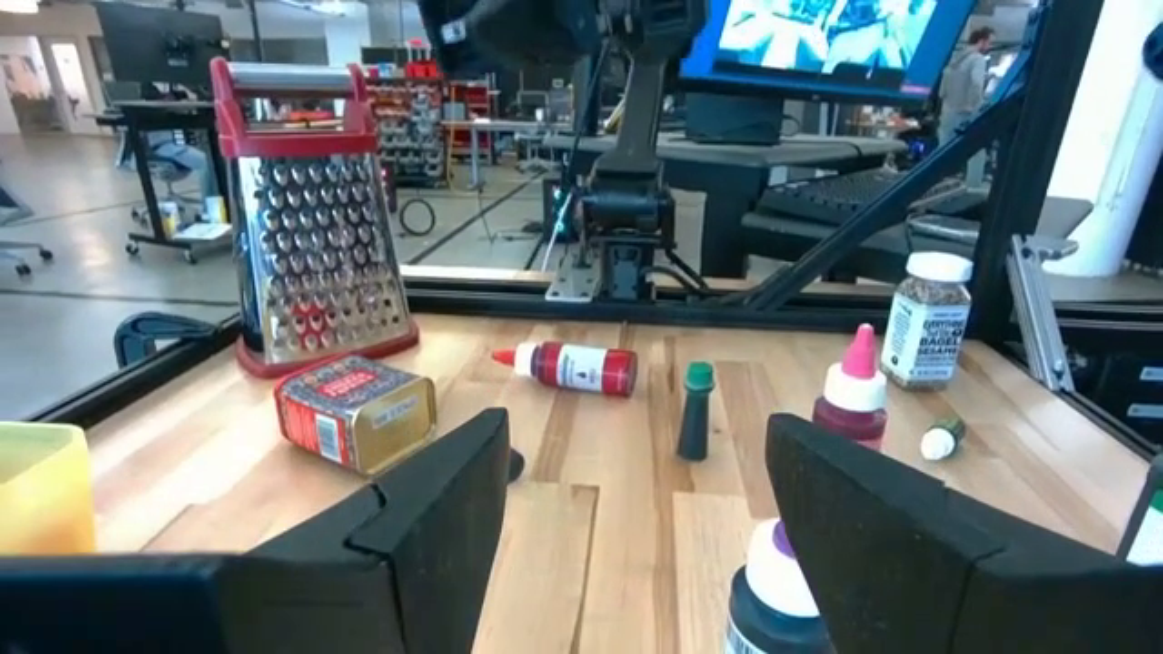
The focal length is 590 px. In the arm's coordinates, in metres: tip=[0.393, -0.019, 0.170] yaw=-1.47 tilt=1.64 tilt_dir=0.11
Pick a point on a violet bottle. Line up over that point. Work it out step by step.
Violet bottle: pixel (773, 591)
Spot straight below the gripper: below the image
Gap right in the image ≈ 0.047 m
Gap up in the image ≈ 0.043 m
Image right, in the arm's axes = (cos(yaw), sin(yaw)) = (cos(-1.47), sin(-1.47)) = (0.101, -0.995)
Image up, in the arm's axes = (-sin(yaw), cos(yaw)) = (0.995, 0.101)
Move = gap right · image right + gap up · image up = 0.047 · (0.101, -0.995) + 0.043 · (0.995, 0.101) = (0.048, -0.042) m
Goal = tip + move = (0.393, -0.019) + (0.048, -0.042) = (0.441, -0.061) m
Length of the move = √(0.048² + (-0.042)²) = 0.064 m
Lined up before the move (within 0.02 m)? 0.064 ≥ 0.02, so no
